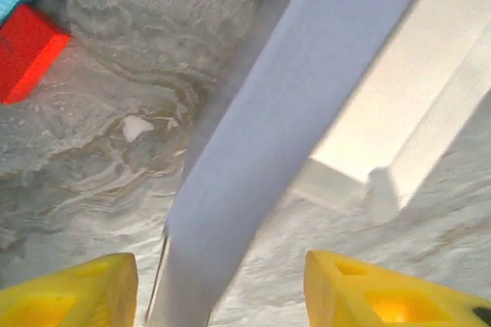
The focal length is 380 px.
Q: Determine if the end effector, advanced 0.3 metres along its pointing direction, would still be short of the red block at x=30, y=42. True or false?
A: false
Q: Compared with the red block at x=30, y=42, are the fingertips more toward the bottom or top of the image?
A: bottom
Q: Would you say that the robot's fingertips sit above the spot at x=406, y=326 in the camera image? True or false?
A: true
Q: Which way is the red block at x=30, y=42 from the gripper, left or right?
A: left
